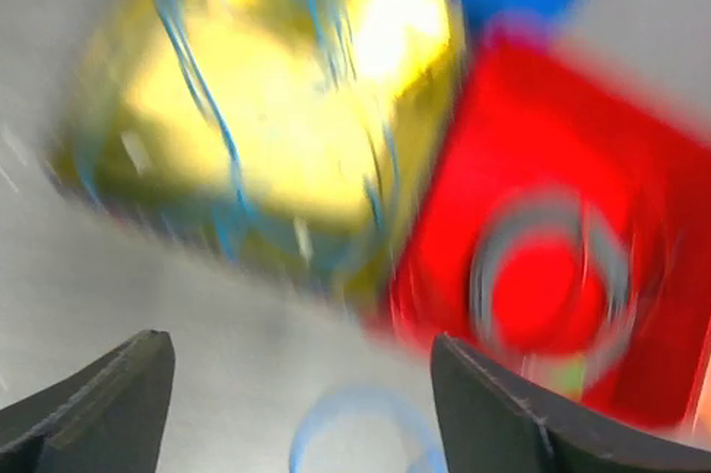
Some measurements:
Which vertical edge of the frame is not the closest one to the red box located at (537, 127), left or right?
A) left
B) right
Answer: A
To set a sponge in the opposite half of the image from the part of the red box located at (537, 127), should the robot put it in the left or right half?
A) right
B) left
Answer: B
